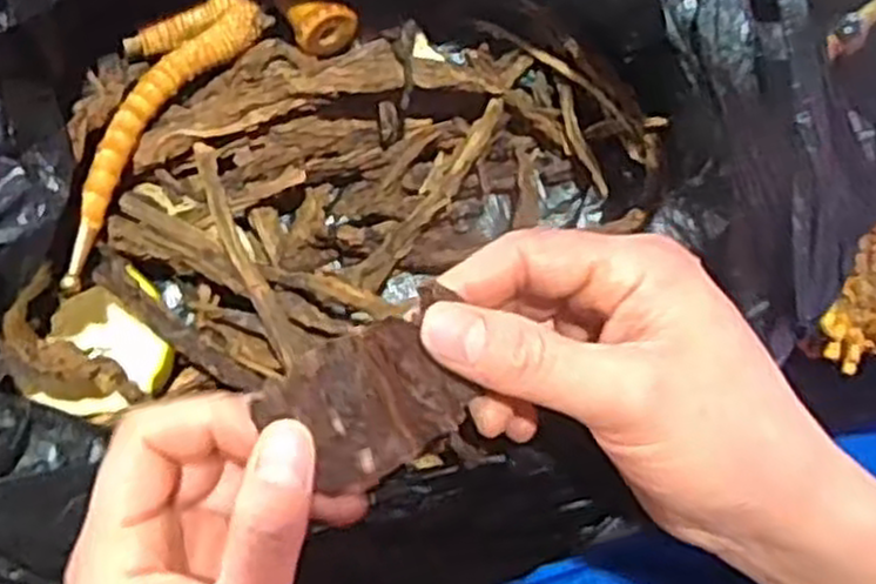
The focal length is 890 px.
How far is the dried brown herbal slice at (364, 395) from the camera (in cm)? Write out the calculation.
Edges: (258, 428), (418, 322)
Actual span: about 5.8 cm
Span in the image = sqrt((418 - 258)^2 + (428 - 322)^2) = 192 px
Distance from the camera = focal length * actual span / span in the image = 890 * 5.8 / 192 = 26.9 cm
